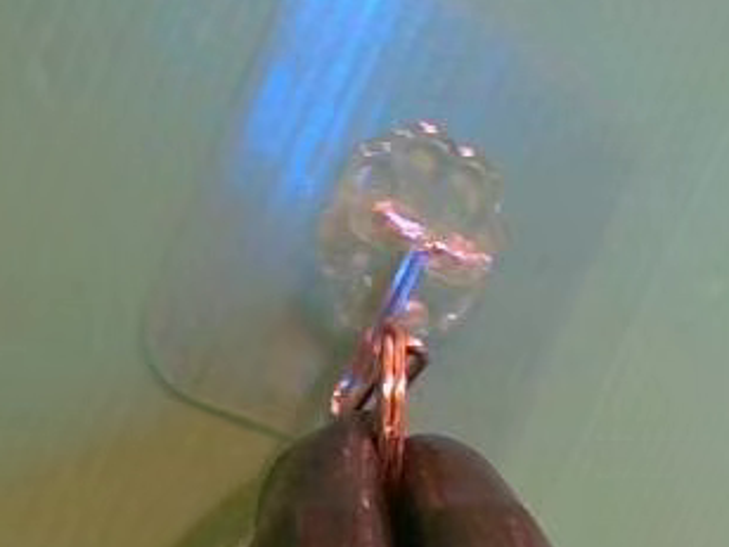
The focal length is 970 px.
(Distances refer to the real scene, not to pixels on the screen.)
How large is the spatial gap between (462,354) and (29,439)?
0.052 m

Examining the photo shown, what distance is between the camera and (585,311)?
0.417ft

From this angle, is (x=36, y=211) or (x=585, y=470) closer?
(x=36, y=211)

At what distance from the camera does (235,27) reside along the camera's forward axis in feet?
0.328

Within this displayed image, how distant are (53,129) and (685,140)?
0.263 ft

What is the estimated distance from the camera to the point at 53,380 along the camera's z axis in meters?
0.097

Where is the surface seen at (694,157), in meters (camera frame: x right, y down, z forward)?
(0.043, -0.015, 0.131)

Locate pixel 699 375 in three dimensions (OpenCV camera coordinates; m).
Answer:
(0.048, 0.015, 0.140)

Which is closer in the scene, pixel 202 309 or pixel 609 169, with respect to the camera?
pixel 202 309

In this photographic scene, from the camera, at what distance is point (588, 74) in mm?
120

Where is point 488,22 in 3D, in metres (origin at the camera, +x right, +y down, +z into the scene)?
(0.014, -0.028, 0.113)

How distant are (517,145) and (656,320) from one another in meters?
0.035

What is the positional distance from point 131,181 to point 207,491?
36 millimetres

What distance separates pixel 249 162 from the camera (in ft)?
0.338

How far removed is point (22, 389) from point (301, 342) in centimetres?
3.1

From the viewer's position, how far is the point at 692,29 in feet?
0.415

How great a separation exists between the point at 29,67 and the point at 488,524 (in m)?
0.059

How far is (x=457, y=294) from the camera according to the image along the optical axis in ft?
0.384

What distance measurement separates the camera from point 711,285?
0.137 metres

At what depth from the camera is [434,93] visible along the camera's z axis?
0.111m
